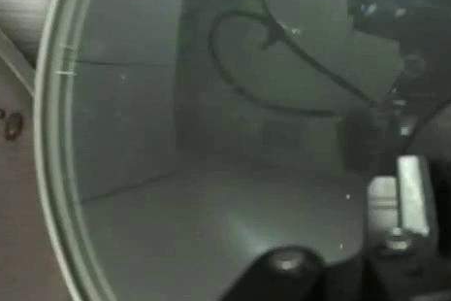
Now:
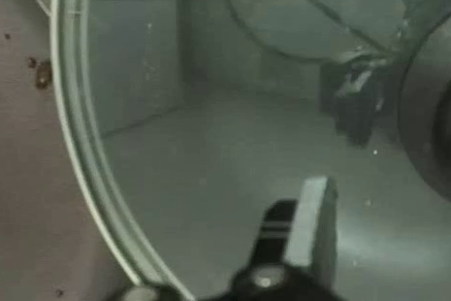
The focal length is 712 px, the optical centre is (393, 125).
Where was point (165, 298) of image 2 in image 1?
on the gripper
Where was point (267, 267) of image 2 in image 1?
on the gripper
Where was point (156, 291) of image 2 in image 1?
on the gripper
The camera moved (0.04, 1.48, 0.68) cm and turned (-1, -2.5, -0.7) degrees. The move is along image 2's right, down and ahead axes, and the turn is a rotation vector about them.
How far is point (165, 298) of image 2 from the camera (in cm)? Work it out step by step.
Same point in image 1: it moves with the camera, so can't triangulate
Depth by eye ≈ 10.8 cm
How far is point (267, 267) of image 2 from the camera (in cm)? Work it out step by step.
Same point in image 1: it moves with the camera, so can't triangulate
Depth by eye ≈ 11.7 cm
